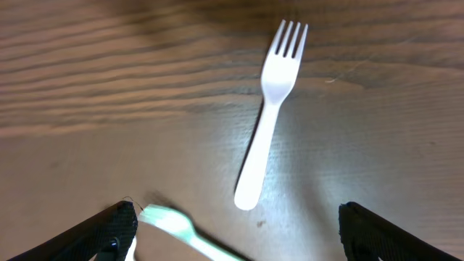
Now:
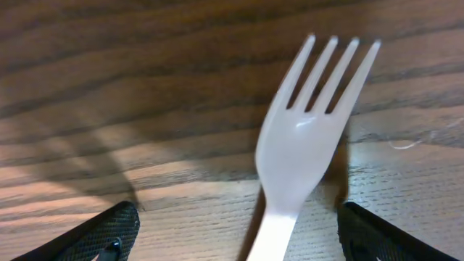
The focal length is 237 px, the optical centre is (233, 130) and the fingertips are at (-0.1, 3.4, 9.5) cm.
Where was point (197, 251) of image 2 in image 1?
[223, 145]
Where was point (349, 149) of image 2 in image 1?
[301, 81]
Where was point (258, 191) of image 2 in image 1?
[260, 101]
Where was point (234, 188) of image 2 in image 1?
[248, 100]
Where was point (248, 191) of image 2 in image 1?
[255, 102]
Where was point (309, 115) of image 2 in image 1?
[285, 58]
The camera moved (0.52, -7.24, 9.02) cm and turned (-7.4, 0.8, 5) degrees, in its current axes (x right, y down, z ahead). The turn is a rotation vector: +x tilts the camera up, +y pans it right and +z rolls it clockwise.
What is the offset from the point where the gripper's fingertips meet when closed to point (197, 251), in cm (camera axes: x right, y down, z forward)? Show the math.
Match in image 1: (223, 145)
Lens distortion: small
Without the rotation = (223, 145) rotated by (7.4, -0.8, -5) degrees = (220, 115)
Disparity in y = 115 − 251 = -136 px
Pixels from centre = 115 − 130 = -15 px
Depth = (focal length × move down − pixels from centre × move ahead) ÷ disparity = (237 × (-7.24) − (-15) × 9.02) ÷ (-136) = (-1715.88 − (-135.3)) ÷ (-136) = -1580.58 ÷ (-136) = 11.6 cm
Right of the camera = (x − centre x) × depth ÷ focal length = (197 − 233) × 11.6 ÷ 237 = -1.8 cm
Down from the camera = (y − centre y) × depth ÷ focal length = (251 − 130) × 11.6 ÷ 237 = 5.9 cm
Offset = (right, down, depth) − fingertips = (-1.8, 5.9, 11.6) − (-0.1, 3.4, 9.5) = (-1.7, 2.5, 2.1) cm
Between the fingers? no
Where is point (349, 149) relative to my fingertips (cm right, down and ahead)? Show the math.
Match in image 1: (301, 81)
Lens distortion: small
Without the rotation = (301, 81) rotated by (7.4, -0.8, -5) degrees = (294, 42)
Disparity in y = 42 − 149 = -107 px
Pixels from centre = 42 − 130 = -88 px
Depth = (focal length × move down − pixels from centre × move ahead) ÷ disparity = (237 × (-7.24) − (-88) × 9.02) ÷ (-107) = (-1715.88 − (-793.76)) ÷ (-107) = -922.12 ÷ (-107) = 8.6 cm
Right of the camera = (x − centre x) × depth ÷ focal length = (349 − 233) × 8.6 ÷ 237 = 4.2 cm
Down from the camera = (y − centre y) × depth ÷ focal length = (149 − 130) × 8.6 ÷ 237 = 0.7 cm
Offset = (right, down, depth) − fingertips = (4.2, 0.7, 8.6) − (-0.1, 3.4, 9.5) = (4.3, -2.7, -0.9) cm
Between the fingers? no
